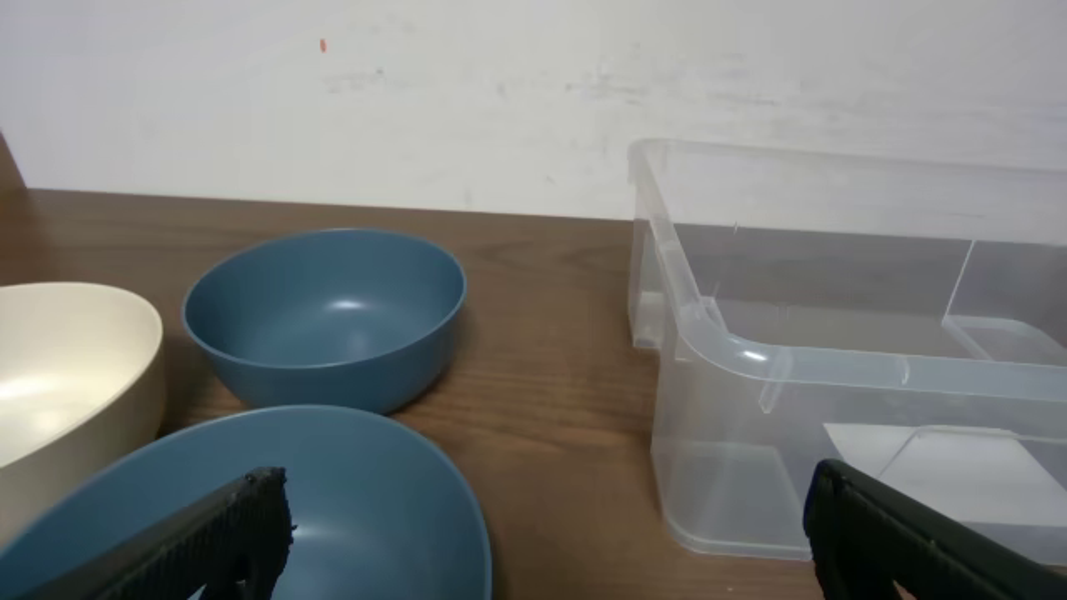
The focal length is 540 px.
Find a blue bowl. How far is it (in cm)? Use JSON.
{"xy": [320, 315], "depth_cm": 40.1}
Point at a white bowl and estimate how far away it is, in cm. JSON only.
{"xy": [79, 327], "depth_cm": 33.3}
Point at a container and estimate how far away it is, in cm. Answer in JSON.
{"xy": [851, 282], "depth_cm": 45.9}
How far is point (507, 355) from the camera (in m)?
0.389
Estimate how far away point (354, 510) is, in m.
0.261
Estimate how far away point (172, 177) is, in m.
0.590
